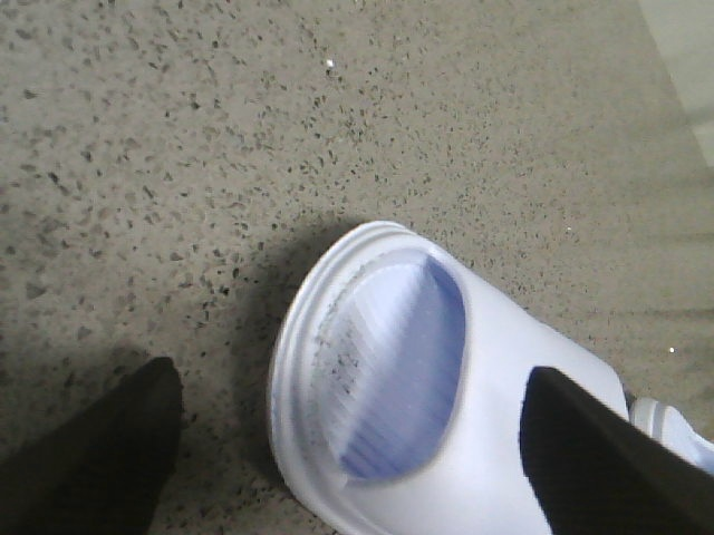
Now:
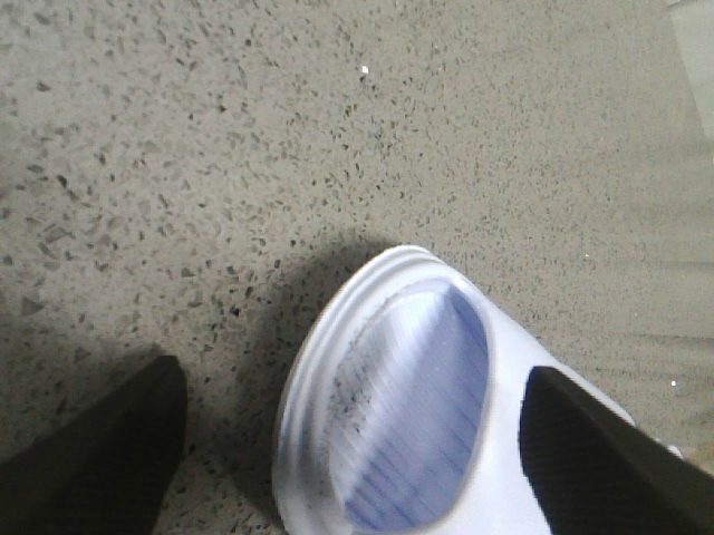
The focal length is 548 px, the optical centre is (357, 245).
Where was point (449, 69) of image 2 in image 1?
[412, 58]
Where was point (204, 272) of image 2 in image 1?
[192, 255]
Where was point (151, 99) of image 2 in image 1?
[128, 100]
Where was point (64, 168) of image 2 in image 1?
[54, 166]
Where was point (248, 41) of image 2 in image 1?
[215, 43]
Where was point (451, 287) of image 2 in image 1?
[427, 257]
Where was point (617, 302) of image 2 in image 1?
[605, 272]
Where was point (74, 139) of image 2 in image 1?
[61, 139]
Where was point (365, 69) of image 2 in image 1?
[330, 63]
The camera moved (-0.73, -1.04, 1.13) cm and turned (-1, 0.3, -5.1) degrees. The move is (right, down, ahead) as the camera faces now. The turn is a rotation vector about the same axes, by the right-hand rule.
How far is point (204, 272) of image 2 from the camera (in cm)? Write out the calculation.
Same point in image 1: (192, 255)
Lens distortion: small
Corrected for the turn = (192, 255) rotated by (1, -0.3, 5.1) degrees = (189, 231)
Disparity in y = 231 - 272 = -41 px
Pixels from centre = 231 - 245 = -14 px
Depth = (focal length * move down - pixels from centre * move ahead) / disparity = (548 * (-1.04) - (-14) * 1.13) / (-41) = (-569.92 - (-15.82)) / (-41) = -554.1 / (-41) = 13.5 cm
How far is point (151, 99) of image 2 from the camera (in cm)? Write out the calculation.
Same point in image 1: (128, 100)
Lens distortion: small
Corrected for the turn = (128, 100) rotated by (1, -0.3, 5.1) degrees = (138, 69)
Disparity in y = 69 - 99 = -30 px
Pixels from centre = 69 - 245 = -176 px
Depth = (focal length * move down - pixels from centre * move ahead) / disparity = (548 * (-1.04) - (-176) * 1.13) / (-30) = (-569.92 - (-198.88)) / (-30) = -371.04 / (-30) = 12.4 cm
